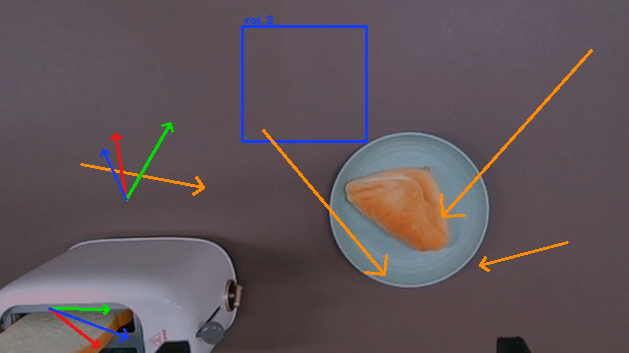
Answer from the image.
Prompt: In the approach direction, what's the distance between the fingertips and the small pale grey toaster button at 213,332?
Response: about 368 mm

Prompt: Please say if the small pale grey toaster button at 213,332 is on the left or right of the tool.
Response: left

